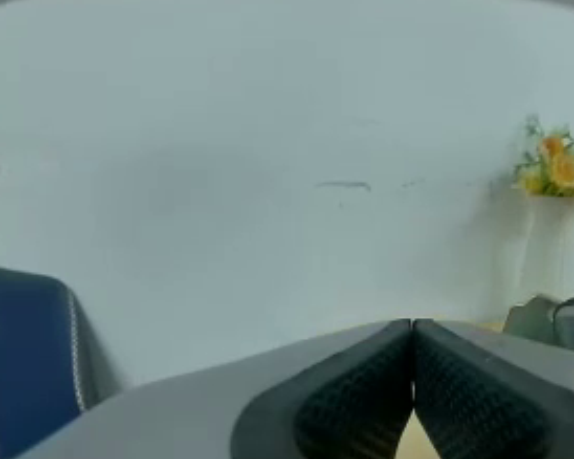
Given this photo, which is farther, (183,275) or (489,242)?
(183,275)

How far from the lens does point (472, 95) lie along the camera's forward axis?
0.469 meters

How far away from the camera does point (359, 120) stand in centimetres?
51.2

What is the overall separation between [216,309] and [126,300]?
189mm

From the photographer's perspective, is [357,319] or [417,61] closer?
[417,61]

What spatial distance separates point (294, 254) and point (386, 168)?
220 millimetres

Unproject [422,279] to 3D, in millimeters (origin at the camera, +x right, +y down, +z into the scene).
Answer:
(238, 99, 542)

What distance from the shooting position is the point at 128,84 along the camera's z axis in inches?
22.53

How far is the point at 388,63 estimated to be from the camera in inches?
19.13

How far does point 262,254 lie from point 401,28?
1.572 ft

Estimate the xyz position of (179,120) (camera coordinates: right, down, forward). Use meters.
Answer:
(-0.199, -0.185, 0.566)

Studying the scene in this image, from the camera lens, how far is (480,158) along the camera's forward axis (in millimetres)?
486

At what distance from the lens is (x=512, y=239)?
0.502 metres

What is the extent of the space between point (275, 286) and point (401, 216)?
0.834 ft

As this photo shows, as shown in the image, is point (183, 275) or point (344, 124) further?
point (183, 275)

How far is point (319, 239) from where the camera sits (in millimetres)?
559

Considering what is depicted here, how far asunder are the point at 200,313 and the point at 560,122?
80.4cm

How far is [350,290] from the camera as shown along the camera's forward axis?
0.565m

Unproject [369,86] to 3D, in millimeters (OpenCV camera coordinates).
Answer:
(133, -247, 499)

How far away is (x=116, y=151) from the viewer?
1.959 feet

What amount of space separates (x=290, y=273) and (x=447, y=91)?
1.429ft
